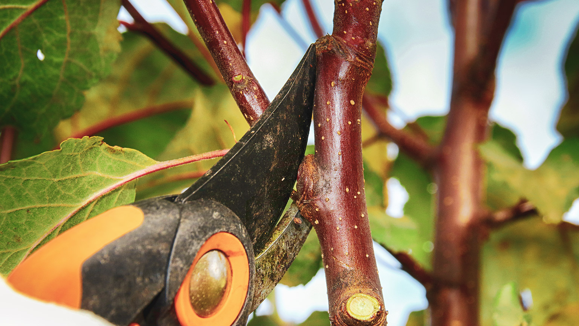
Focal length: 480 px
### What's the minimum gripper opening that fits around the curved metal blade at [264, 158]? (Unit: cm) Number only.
2.0

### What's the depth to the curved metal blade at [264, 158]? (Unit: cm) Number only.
14.1

